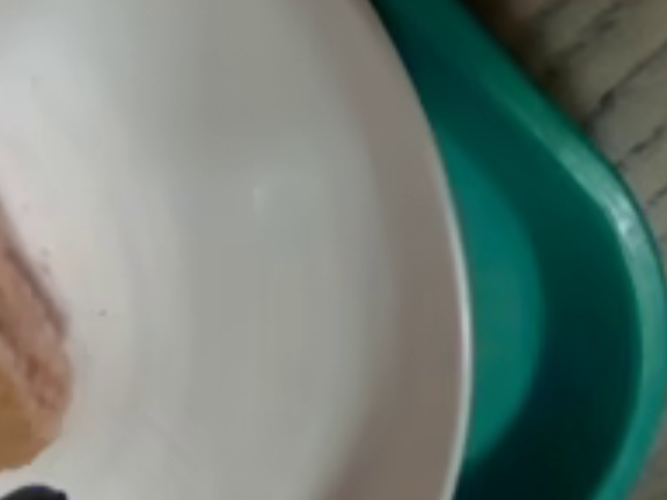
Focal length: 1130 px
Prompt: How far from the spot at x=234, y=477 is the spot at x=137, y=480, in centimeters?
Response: 1.4 cm.

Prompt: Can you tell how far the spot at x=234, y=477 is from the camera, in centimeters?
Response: 17.2 cm.

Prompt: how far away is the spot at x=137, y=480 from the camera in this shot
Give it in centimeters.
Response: 17.2 cm.

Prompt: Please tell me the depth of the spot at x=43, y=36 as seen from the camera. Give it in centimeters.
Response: 14.1 cm.

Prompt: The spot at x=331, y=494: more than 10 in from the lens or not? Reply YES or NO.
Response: NO.

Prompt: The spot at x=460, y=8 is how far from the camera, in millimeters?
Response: 125 mm.

